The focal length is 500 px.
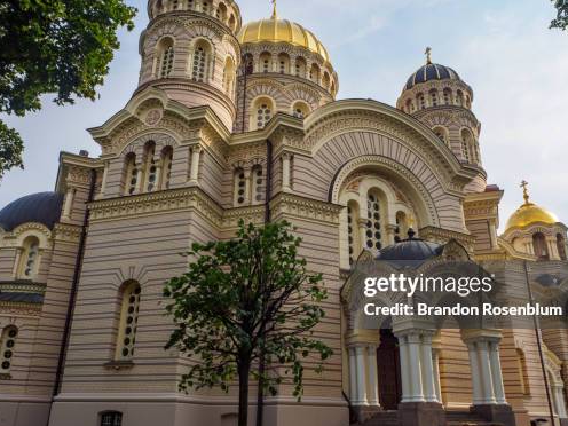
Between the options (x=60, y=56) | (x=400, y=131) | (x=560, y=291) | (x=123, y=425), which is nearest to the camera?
(x=60, y=56)

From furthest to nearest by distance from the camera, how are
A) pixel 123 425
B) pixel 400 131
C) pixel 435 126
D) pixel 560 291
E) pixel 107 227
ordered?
pixel 435 126 > pixel 560 291 > pixel 400 131 > pixel 107 227 > pixel 123 425

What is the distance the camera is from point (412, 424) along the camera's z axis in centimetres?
1422

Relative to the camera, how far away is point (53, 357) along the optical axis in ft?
62.5

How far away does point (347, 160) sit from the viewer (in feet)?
66.7

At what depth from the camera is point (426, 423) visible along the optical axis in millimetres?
14190

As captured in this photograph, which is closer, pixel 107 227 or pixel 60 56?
pixel 60 56

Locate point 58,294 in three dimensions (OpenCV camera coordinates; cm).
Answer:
(-883, 321, 1972)

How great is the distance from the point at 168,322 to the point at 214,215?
4.57 meters

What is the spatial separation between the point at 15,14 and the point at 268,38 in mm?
20776

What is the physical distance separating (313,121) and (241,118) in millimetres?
9247

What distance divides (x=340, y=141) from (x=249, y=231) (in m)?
10.6

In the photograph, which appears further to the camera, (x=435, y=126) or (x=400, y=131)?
(x=435, y=126)

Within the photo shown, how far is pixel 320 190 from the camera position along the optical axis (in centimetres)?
1914

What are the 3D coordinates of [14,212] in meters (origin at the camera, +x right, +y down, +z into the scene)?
(-13.34, -0.04, 24.82)

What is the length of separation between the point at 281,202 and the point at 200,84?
779cm

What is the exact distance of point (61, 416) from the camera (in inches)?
624

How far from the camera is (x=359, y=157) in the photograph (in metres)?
20.6

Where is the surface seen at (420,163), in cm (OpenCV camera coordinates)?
(611, -223, 2220)

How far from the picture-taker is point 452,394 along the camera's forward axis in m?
18.2

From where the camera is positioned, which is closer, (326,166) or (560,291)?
(326,166)

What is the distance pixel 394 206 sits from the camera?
21012mm

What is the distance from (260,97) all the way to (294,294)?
15490 mm
